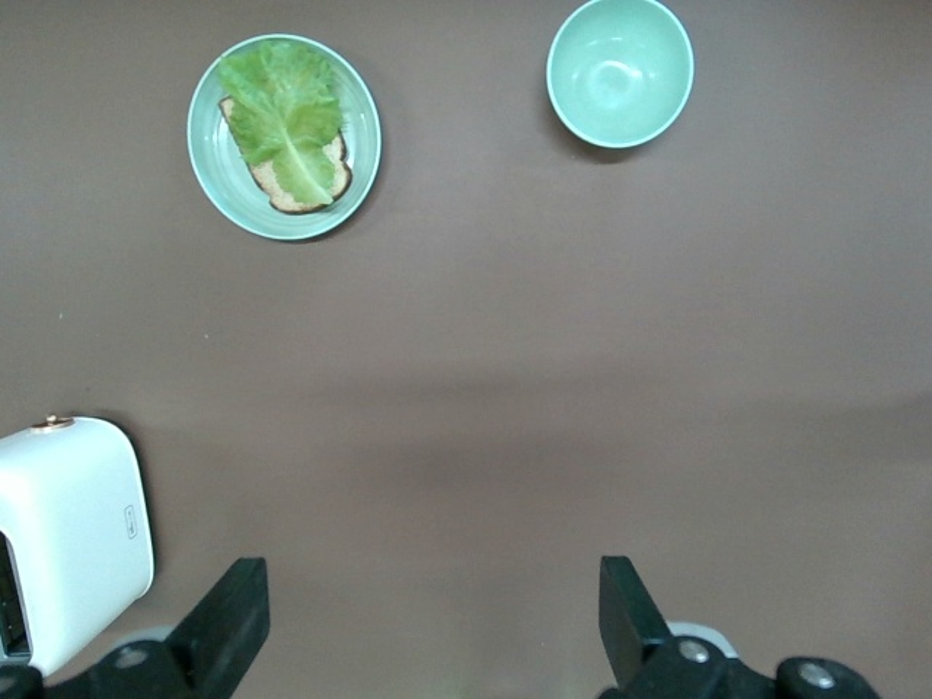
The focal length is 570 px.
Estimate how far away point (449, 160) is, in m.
0.589
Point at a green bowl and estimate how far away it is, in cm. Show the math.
Position in the image: (618, 72)
Opposite edges: (546, 74), (693, 74)
Apparent span = 693 - 546 = 147 px
Real span ≈ 13.6 cm
Distance = focal length · real span / apparent span = 570 · 13.6 / 147 = 52.7 cm
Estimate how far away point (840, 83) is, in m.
0.560
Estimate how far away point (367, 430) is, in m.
0.646
